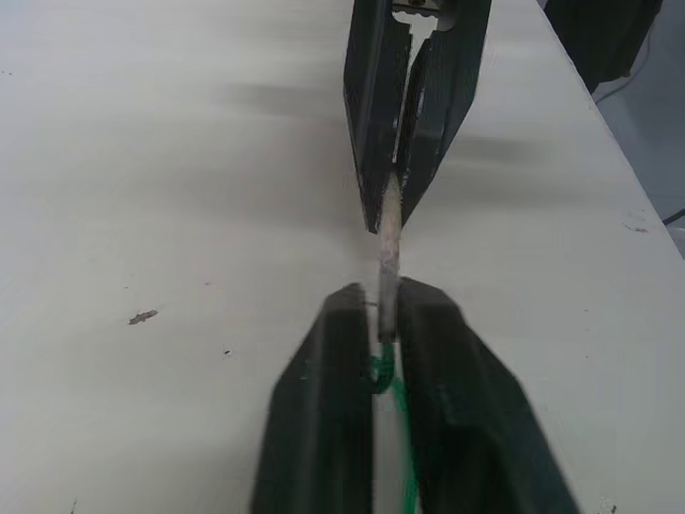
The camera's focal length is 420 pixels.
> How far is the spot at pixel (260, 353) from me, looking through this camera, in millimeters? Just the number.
105
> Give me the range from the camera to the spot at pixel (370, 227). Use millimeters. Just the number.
116
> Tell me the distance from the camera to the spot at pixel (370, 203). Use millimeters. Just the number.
108
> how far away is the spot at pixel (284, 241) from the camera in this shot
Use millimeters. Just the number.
125
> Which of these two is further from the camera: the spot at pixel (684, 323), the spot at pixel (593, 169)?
spot at pixel (593, 169)
